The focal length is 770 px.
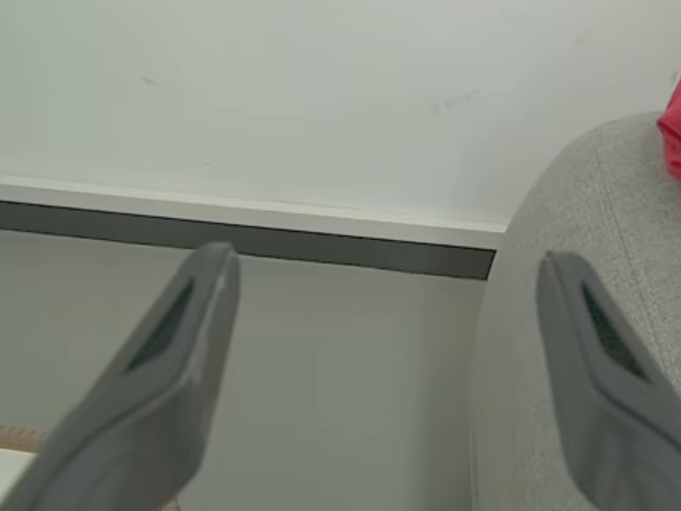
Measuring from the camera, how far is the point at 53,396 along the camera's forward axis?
2.271 feet

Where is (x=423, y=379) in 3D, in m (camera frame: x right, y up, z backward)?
(0.077, -0.116, -0.720)

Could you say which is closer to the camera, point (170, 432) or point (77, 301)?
point (170, 432)

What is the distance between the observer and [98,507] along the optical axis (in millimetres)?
73

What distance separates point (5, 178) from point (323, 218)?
340mm

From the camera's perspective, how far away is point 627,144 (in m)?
0.413

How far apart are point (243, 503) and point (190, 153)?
0.352 m

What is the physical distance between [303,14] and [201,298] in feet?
2.022

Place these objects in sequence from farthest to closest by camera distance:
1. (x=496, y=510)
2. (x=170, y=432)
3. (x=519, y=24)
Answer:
(x=519, y=24)
(x=496, y=510)
(x=170, y=432)

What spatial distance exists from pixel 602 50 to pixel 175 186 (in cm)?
44.7

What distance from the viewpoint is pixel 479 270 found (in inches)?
32.23

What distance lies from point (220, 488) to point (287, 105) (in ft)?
1.151

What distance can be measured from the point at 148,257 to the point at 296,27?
311 mm

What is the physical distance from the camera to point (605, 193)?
38.9 centimetres

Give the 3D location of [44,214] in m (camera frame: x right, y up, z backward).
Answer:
(-0.319, 0.046, -0.847)

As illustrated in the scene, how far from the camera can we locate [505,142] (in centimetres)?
72.6

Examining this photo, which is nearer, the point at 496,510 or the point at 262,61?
the point at 496,510

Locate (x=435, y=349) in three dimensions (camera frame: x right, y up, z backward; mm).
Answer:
(93, -92, -750)

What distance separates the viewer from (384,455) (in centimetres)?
65.2

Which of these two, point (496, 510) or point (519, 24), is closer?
point (496, 510)

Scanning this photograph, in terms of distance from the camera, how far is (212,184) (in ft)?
2.629

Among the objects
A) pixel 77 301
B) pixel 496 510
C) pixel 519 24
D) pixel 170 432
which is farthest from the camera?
pixel 77 301

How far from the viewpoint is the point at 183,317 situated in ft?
0.320
